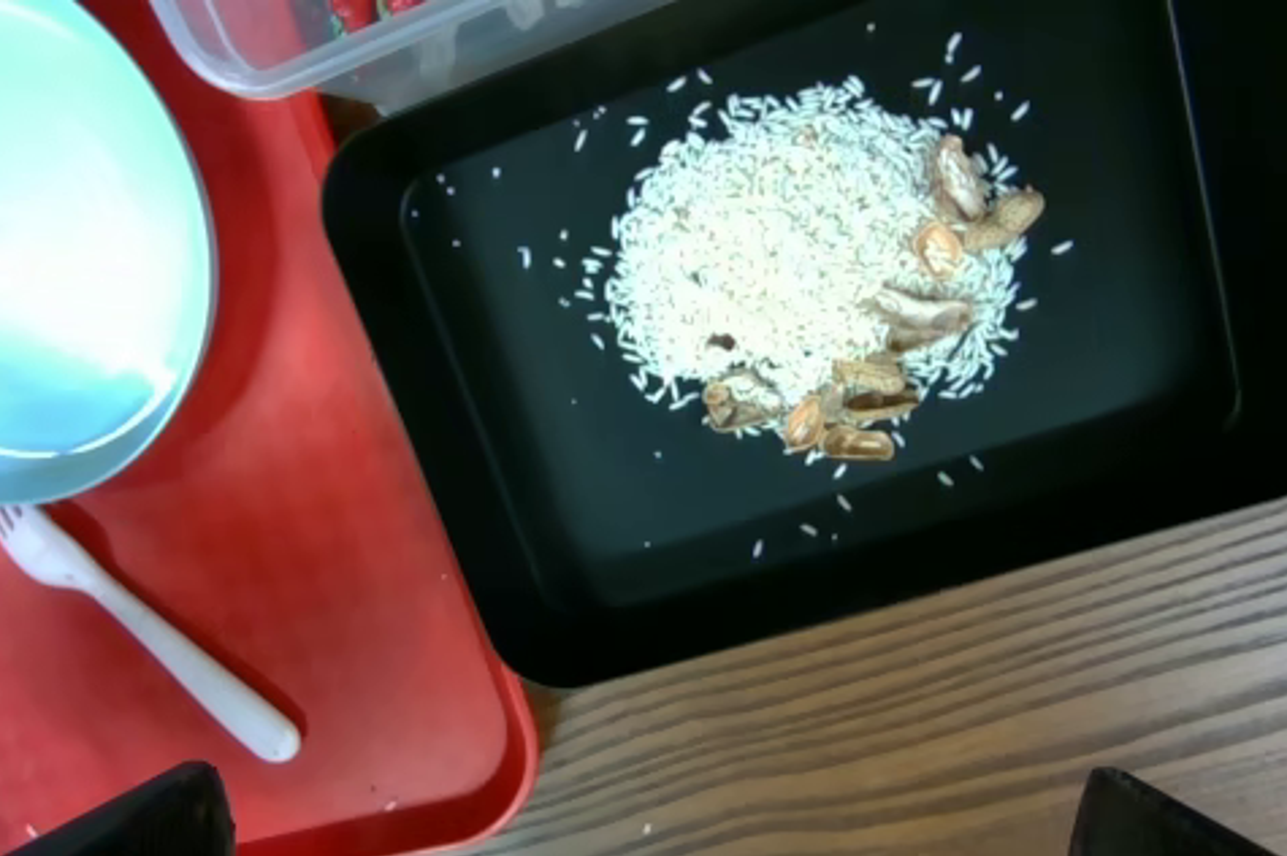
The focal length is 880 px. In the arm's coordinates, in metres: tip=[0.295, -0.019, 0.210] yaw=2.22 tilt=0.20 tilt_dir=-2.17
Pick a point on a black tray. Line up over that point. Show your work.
Black tray: pixel (1161, 415)
Spot straight below the gripper: (694, 438)
Gap right in the image ≈ 0.153 m
Gap up in the image ≈ 0.010 m
Image right, in the arm's axes = (cos(yaw), sin(yaw)) = (cos(2.22), sin(2.22)) = (-0.605, 0.797)
Image up, in the arm's axes = (-sin(yaw), cos(yaw)) = (-0.797, -0.605)
Move = gap right · image right + gap up · image up = 0.153 · (-0.605, 0.797) + 0.010 · (-0.797, -0.605) = (-0.101, 0.116) m
Target = tip + move = (0.295, -0.019) + (-0.101, 0.116) = (0.194, 0.097) m
Distance to move = √((-0.101)² + 0.116²) = 0.154 m
Lined up before moving (within 0.02 m)? 0.154 ≥ 0.02, so no
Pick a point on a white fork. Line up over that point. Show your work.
White fork: pixel (52, 559)
Spot straight below the gripper: (694, 438)
Gap right in the image ≈ -0.245 m
Gap up in the image ≈ -0.051 m
Image right, in the arm's axes = (cos(yaw), sin(yaw)) = (cos(2.22), sin(2.22)) = (-0.605, 0.797)
Image up, in the arm's axes = (-sin(yaw), cos(yaw)) = (-0.797, -0.605)
Move = gap right · image right + gap up · image up = -0.245 · (-0.605, 0.797) + (-0.051) · (-0.797, -0.605) = (0.189, -0.164) m
Target = tip + move = (0.295, -0.019) + (0.189, -0.164) = (0.484, -0.183) m
Distance to move = √(0.189² + (-0.164)²) = 0.250 m
Lined up before moving (within 0.02 m)? 0.250 ≥ 0.02, so no
